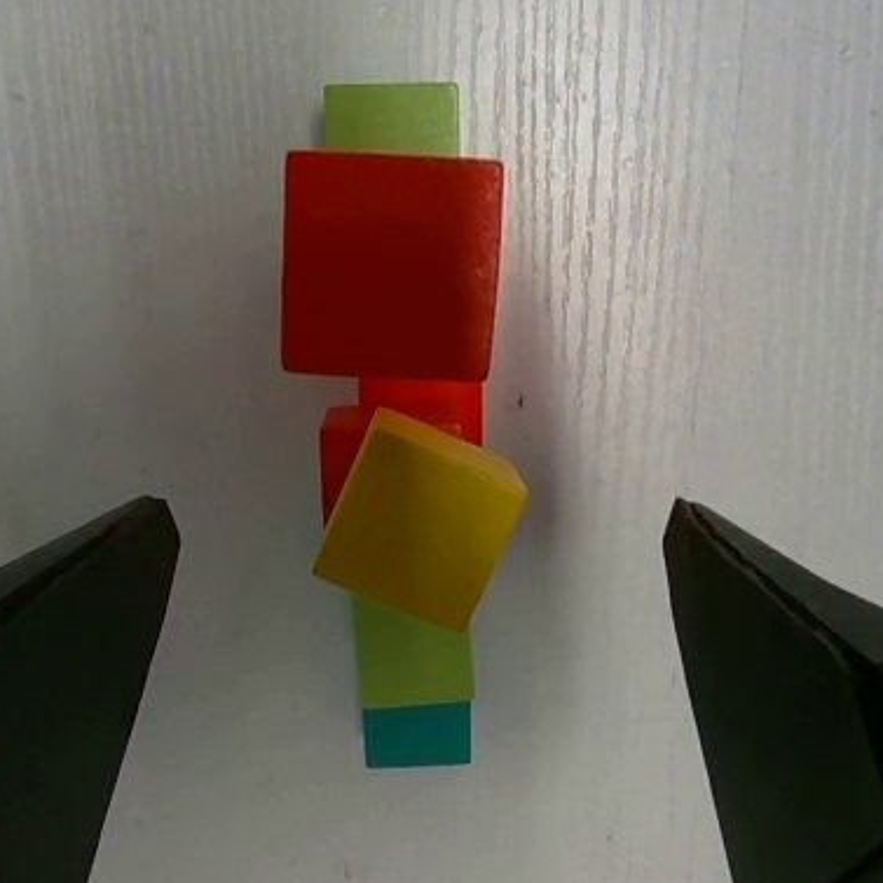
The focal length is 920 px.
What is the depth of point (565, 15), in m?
0.190
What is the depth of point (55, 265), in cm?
19.5
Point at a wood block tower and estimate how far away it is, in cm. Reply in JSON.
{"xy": [396, 420], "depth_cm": 14.4}
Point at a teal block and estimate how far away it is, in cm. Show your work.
Pixel: (415, 736)
Edge pixels: (364, 735), (469, 735)
Apparent size = 469 − 364 = 105 px
Actual size ≈ 2.4 cm
Depth = focal length × actual size / apparent size = 920 × 2.4 / 105 = 21.0 cm
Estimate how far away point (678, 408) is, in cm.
21.1
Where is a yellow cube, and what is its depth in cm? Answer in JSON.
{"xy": [418, 521], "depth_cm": 13.6}
